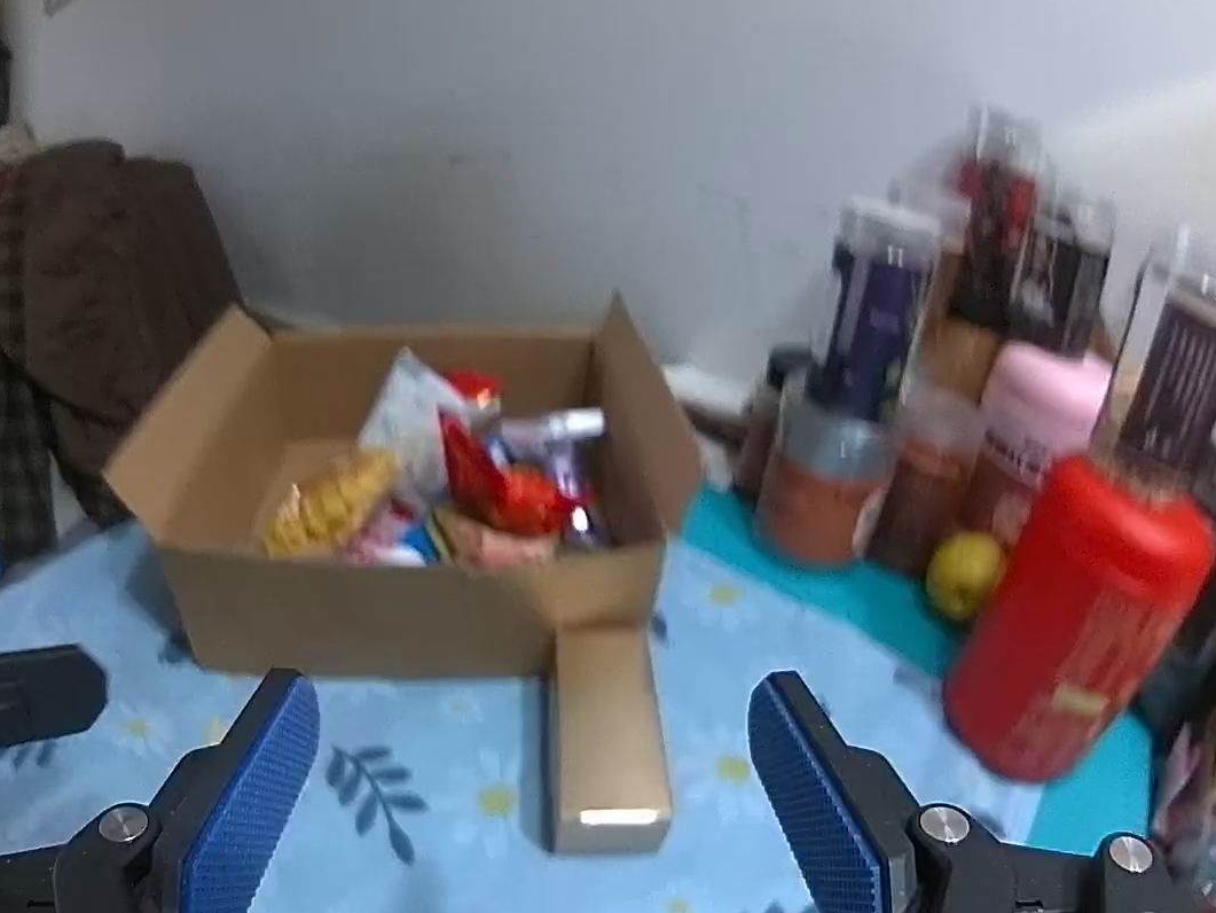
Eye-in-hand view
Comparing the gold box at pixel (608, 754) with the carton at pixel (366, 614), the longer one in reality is the carton.
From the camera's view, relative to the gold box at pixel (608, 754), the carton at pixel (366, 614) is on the left.
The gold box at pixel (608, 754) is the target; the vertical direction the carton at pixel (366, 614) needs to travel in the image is down.
